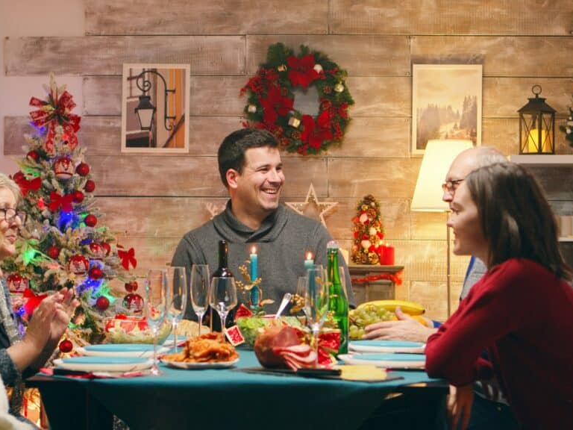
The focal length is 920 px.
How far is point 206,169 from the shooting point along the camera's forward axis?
556 cm

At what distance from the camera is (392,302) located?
4.54 m

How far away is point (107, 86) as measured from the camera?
558cm

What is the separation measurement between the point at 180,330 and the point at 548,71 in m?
3.45

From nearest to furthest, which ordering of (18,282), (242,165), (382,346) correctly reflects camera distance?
1. (382,346)
2. (242,165)
3. (18,282)

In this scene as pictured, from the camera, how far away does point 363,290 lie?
528 cm

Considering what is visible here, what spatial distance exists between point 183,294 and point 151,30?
11.5 feet

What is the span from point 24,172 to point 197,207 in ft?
3.56

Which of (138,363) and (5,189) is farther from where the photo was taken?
(5,189)

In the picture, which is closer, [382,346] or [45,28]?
[382,346]

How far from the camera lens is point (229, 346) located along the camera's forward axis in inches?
94.2

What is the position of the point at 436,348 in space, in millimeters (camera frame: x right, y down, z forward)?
(365, 325, 2245)

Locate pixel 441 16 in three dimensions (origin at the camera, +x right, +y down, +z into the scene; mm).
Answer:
(942, -1210, 5599)

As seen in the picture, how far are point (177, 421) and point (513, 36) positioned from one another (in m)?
4.14

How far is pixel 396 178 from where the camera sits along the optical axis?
18.3 feet

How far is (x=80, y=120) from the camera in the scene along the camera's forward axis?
214 inches

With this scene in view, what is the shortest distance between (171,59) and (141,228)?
1.05 meters

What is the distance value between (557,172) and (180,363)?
3820 mm

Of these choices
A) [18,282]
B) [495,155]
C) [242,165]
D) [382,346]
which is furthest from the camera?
[18,282]

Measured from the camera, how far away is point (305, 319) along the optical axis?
8.26ft

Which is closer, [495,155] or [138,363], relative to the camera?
[138,363]

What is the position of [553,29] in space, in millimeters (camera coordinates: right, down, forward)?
(1629, -1129, 5622)

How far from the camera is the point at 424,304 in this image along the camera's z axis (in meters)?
5.57
